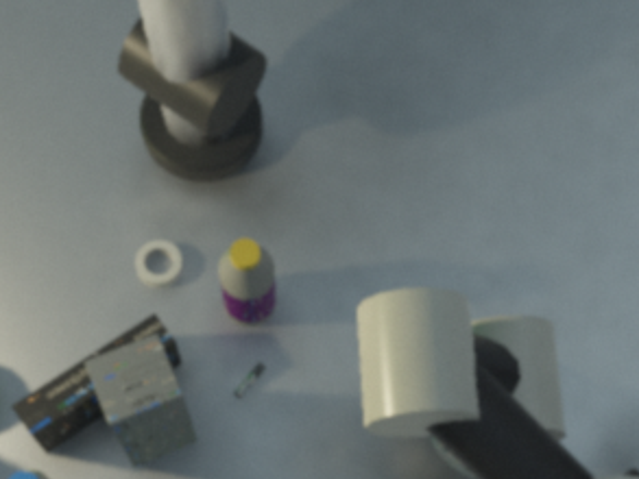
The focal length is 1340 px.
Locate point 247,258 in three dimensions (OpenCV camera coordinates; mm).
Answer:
(-71, 19, 1371)

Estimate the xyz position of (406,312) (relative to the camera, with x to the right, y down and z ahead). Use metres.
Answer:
(0.079, 0.066, 1.210)

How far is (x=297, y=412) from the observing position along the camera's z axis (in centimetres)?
147.9

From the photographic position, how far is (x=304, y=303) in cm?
152.4

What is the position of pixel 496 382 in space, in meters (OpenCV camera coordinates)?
(0.165, 0.134, 1.250)

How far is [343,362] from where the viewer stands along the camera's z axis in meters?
1.500

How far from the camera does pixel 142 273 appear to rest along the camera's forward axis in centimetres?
151.4

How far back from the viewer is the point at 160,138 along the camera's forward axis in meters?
1.555

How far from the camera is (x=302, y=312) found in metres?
1.520

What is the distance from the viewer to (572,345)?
151.0cm

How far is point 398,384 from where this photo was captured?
1192 mm

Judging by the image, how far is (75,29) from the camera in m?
1.642
